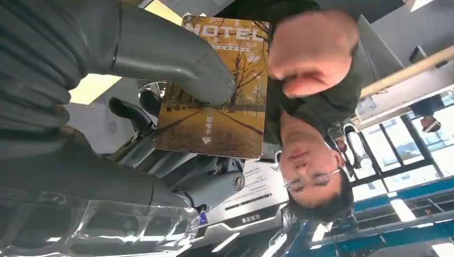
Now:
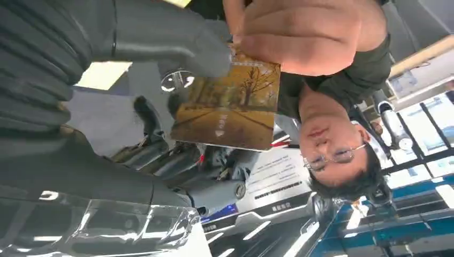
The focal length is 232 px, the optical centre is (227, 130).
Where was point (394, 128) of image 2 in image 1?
[357, 149]
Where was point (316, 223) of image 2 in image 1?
[284, 235]
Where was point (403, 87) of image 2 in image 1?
[365, 110]
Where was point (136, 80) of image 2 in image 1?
[112, 89]
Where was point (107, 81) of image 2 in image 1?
[88, 96]
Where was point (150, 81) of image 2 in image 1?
[127, 91]
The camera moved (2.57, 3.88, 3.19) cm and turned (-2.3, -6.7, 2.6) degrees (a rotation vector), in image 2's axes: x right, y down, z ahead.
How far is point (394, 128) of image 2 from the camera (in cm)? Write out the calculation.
Match in image 1: (357, 149)
Lens distortion: small
With the camera's turn undone = (357, 149) rotated by (2.3, 6.7, -2.6) degrees = (396, 134)
Parallax in y = 134 - 128 = 6 px, too small to triangulate
Depth ~ 164.2 cm
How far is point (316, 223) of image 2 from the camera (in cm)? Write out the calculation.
Match in image 1: (284, 235)
Lens distortion: small
With the camera's turn undone = (284, 235) rotated by (2.3, 6.7, -2.6) degrees = (317, 224)
Parallax in x = 317 - 316 = 1 px, too small to triangulate
Depth ~ 440.6 cm
